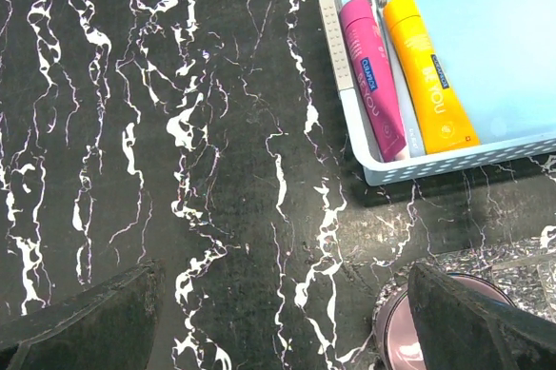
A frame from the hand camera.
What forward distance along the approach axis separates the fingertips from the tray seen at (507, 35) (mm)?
290
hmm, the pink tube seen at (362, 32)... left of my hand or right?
right
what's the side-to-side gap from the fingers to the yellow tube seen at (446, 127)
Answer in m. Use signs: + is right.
0.137
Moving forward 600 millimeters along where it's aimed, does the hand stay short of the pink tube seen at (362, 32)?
nope
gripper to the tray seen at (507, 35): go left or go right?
right
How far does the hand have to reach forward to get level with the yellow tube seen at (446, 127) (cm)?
21.0
